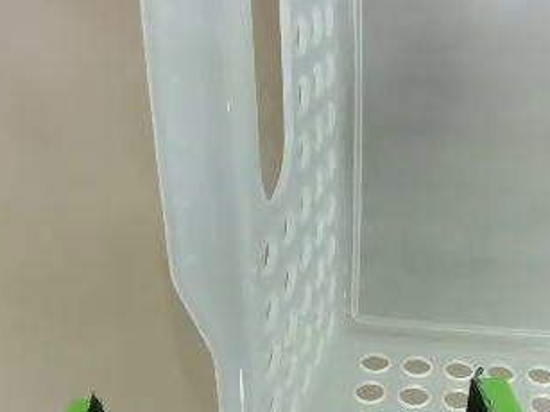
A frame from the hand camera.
measured depth of point (x=110, y=178) - 0.193 m.
the basket at pixel (x=307, y=126) vs point (x=341, y=165) farther - Point (x=341, y=165).
depth to point (x=61, y=369) - 0.234 m.
